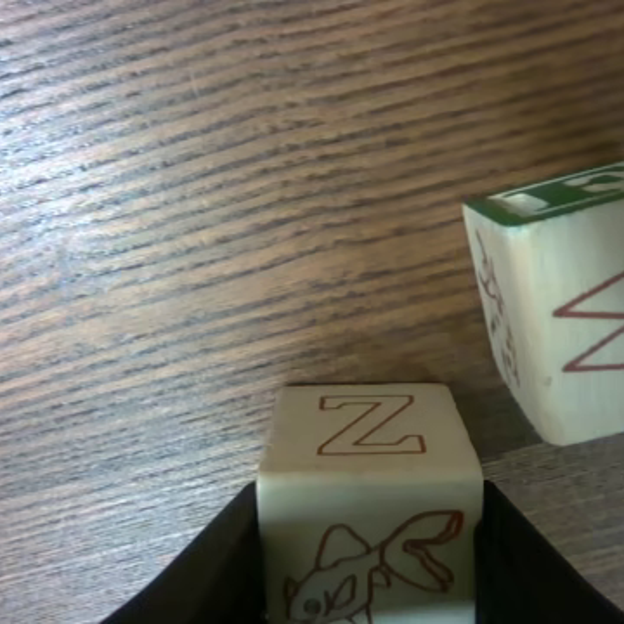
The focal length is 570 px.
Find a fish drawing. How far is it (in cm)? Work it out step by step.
Pixel: (357, 569)
Edges: (285, 582), (440, 562)
Apparent span = √((440 - 285)² + (582 - 562)²) = 156 px
Real span ≈ 2.2 cm
Distance from the camera = focal length · real span / apparent span = 570 · 2.2 / 156 = 8.0 cm
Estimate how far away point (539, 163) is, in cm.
9.2
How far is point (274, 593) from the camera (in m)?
0.079
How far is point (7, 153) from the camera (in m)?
0.088
